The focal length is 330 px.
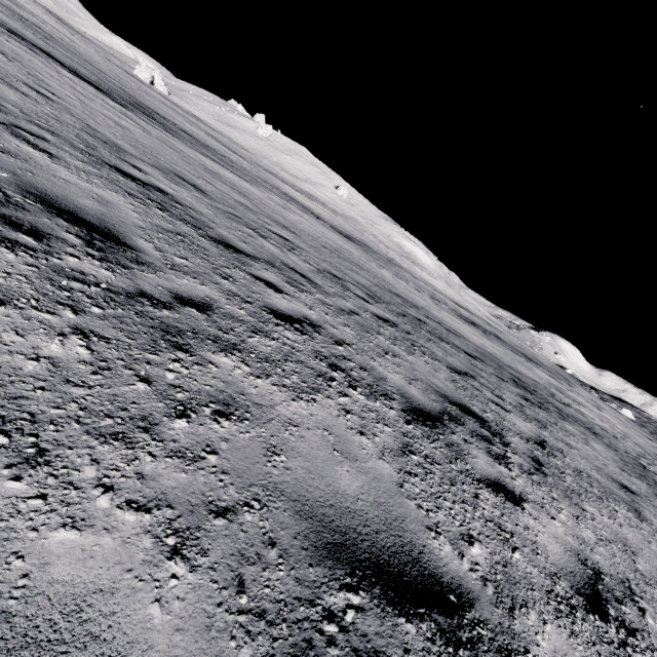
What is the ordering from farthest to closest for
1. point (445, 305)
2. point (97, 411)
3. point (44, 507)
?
1. point (445, 305)
2. point (97, 411)
3. point (44, 507)

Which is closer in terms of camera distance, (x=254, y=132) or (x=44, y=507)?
(x=44, y=507)

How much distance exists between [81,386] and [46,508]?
691mm

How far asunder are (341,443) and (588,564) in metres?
3.09

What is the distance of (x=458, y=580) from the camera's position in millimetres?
2146

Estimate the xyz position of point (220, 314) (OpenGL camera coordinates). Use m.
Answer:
(-1.11, 0.14, -3.36)

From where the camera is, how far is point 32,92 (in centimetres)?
684

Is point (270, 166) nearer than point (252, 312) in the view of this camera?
No

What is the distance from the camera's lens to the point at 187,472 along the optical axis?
5.53 feet

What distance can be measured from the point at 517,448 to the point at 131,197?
285 inches

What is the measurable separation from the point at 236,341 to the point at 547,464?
5737mm

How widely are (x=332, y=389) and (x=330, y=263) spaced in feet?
26.0

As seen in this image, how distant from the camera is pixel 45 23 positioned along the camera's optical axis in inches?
1446

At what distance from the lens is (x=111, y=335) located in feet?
7.25

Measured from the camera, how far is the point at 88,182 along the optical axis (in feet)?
14.4

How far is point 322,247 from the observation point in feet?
43.3

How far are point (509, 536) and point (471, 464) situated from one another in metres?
0.90

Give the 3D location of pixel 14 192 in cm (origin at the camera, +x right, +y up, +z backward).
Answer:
(-291, 126, -305)

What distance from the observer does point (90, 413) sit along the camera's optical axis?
1652mm

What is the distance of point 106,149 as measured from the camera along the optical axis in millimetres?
6418

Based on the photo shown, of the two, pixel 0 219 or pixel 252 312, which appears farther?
pixel 252 312

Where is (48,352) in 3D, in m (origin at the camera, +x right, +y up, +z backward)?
(-1.54, -0.13, -1.81)

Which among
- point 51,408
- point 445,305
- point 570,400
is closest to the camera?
point 51,408
